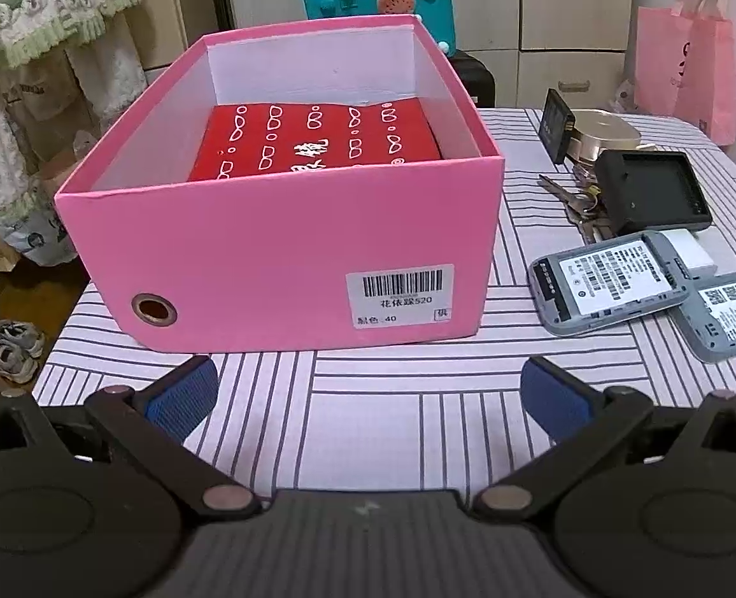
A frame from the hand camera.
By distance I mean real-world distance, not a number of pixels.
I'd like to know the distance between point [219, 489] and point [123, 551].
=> Approx. 18 mm
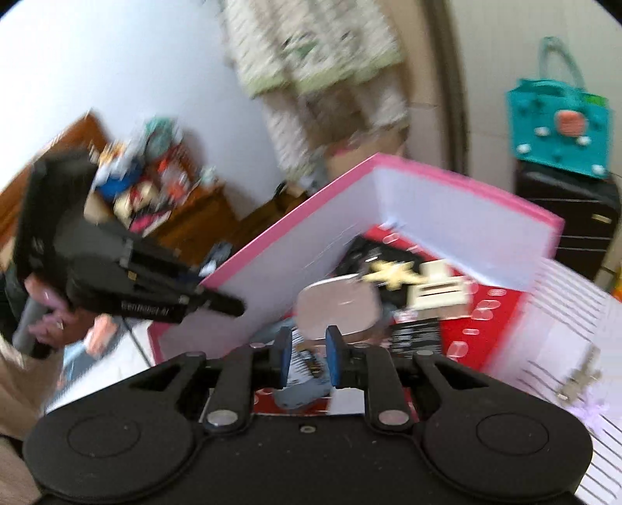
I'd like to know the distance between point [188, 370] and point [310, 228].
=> Approx. 224 mm
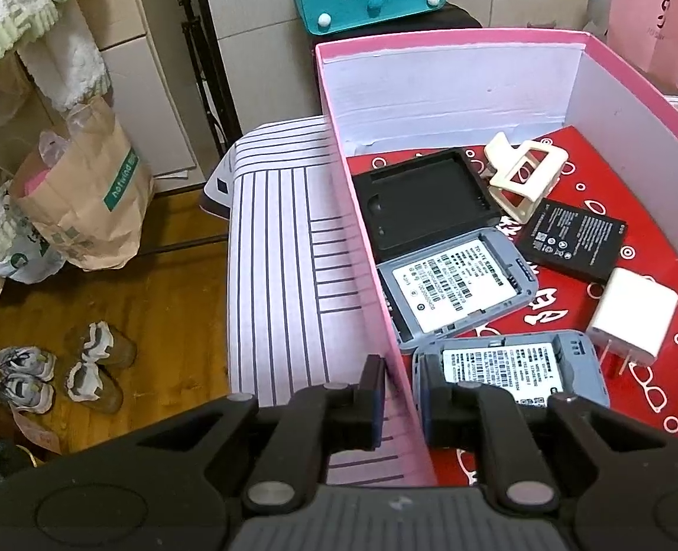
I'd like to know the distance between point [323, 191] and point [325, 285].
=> Approx. 83 mm
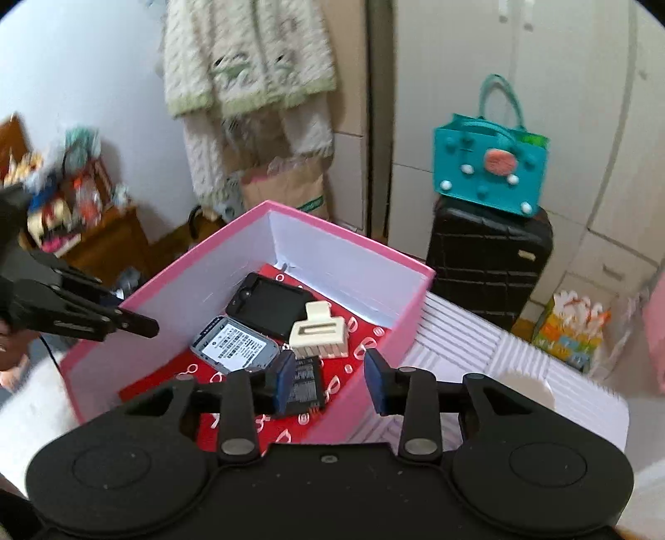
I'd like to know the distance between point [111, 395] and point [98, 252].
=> Approx. 916 mm
